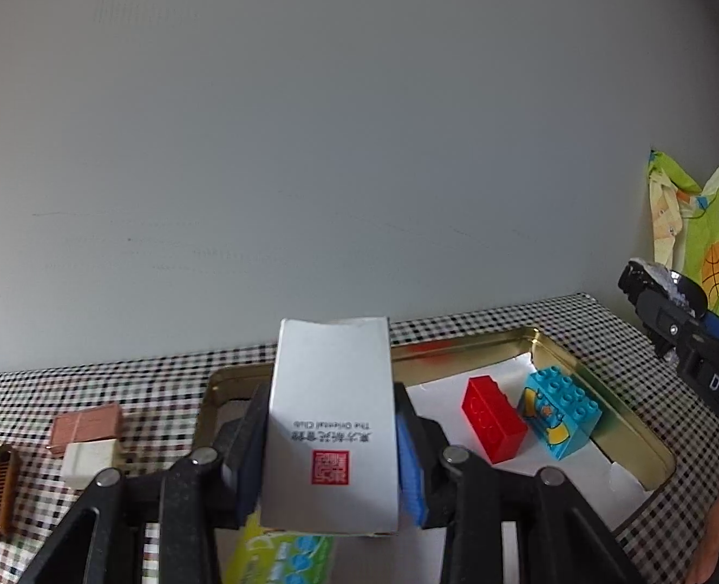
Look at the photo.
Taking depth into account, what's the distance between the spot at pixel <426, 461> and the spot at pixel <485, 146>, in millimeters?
Best guess: 354 millimeters.
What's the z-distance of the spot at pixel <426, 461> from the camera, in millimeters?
About 73 millimeters.
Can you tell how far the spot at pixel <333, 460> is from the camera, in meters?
The spot at pixel <333, 460> sits about 0.086 meters away.
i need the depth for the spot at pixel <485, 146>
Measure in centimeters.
The depth is 33.1 centimeters.
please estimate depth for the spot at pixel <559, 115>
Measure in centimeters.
34.2 centimeters from the camera.
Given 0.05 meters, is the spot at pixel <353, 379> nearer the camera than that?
no
